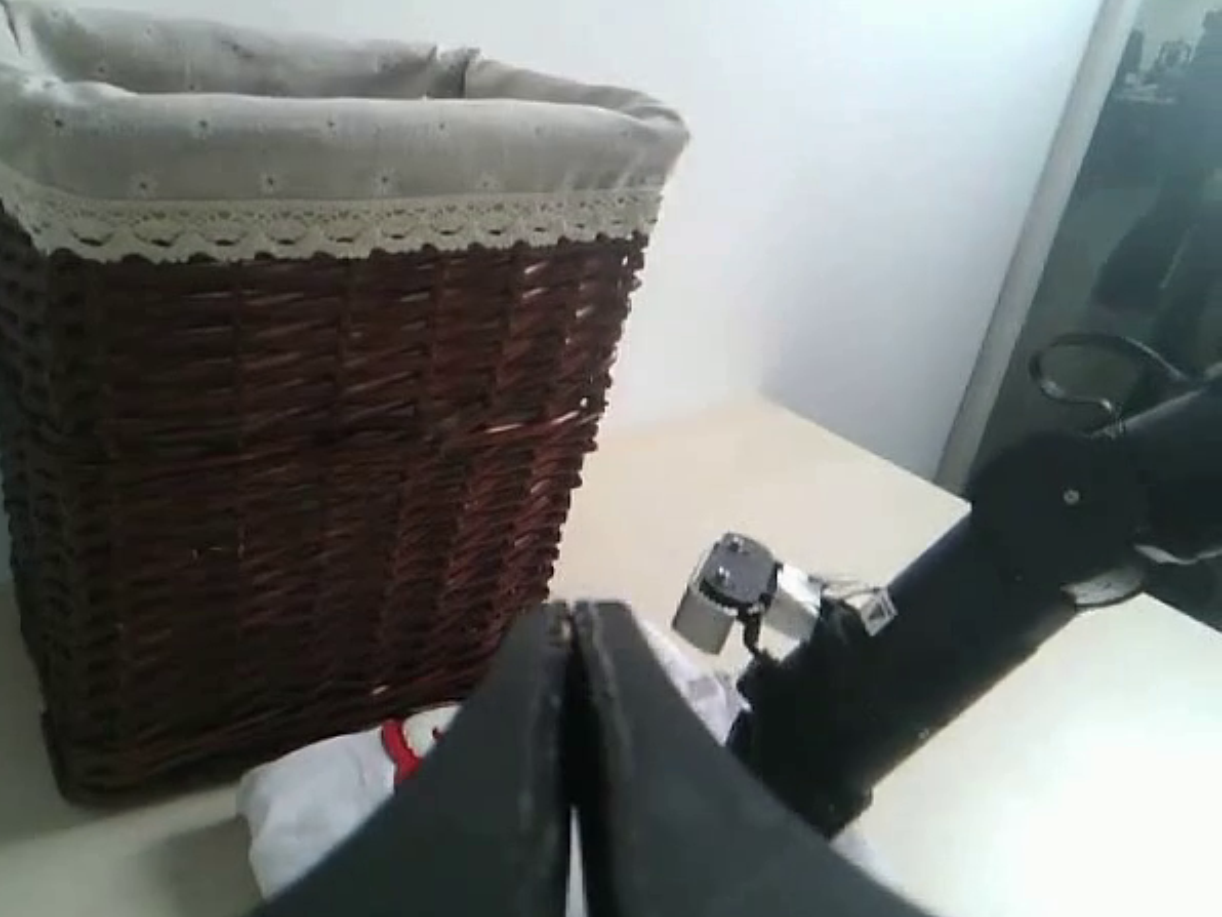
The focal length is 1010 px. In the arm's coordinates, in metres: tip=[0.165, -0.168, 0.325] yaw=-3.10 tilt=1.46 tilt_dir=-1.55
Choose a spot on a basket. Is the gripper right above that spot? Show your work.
Basket: at (300, 415)
Going straight down, the gripper lands: below the picture
Error right in the picture: about -0.094 m
Error up in the picture: about 0.316 m
Picture right, in the arm's axes = (cos(yaw), sin(yaw)) = (cos(-3.10), sin(-3.10)) = (-0.999, -0.042)
Picture up, in the arm's axes = (-sin(yaw), cos(yaw)) = (0.042, -0.999)
Move = error right * picture right + error up * picture up = -0.094 * (-0.999, -0.042) + 0.316 * (0.042, -0.999) = (0.107, -0.312) m
Target = tip + move = (0.165, -0.168) + (0.107, -0.312) = (0.272, -0.480) m
Length of the move = sqrt(0.107^2 + (-0.312)^2) = 0.330 m
Lined up (within 0.02 m)? 0.330 >= 0.02, so no
